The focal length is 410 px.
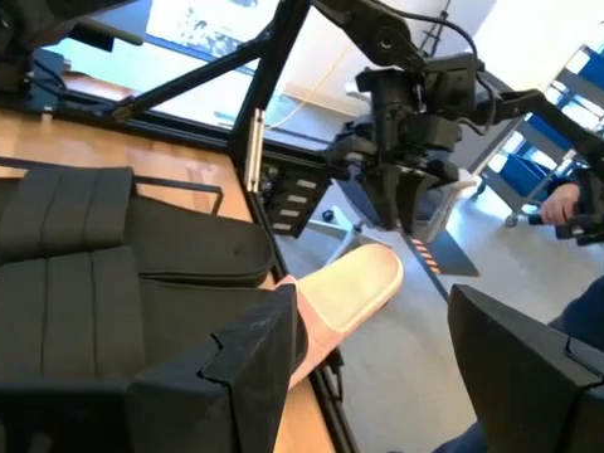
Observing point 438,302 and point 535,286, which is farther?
point 535,286

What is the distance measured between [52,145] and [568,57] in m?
4.020

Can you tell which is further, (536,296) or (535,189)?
(535,189)

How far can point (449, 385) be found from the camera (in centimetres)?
191.2

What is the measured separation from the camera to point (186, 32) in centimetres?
337.0

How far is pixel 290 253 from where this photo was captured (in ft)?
6.764

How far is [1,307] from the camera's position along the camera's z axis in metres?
0.207

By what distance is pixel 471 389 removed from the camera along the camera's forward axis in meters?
0.088

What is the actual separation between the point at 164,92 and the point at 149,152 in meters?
0.106

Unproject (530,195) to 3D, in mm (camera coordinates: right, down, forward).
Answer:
(2088, -283, 3566)

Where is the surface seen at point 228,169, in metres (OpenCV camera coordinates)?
(-0.141, -0.111, 0.805)

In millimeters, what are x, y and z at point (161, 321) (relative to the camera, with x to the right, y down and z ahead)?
(-91, 62, 270)

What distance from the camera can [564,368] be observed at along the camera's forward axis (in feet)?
0.194

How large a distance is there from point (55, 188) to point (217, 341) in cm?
24.9

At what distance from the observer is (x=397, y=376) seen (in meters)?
1.806

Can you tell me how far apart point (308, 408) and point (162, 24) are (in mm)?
3542

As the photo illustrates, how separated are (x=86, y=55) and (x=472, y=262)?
2.812m

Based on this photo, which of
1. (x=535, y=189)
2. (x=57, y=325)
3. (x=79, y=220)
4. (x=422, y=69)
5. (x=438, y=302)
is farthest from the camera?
(x=535, y=189)

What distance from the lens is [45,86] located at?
26.87 inches

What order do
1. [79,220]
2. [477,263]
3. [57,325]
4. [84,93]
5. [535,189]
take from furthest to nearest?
[535,189] > [477,263] > [84,93] > [79,220] > [57,325]

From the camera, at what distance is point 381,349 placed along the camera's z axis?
6.216 ft

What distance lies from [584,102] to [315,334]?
414.5 centimetres
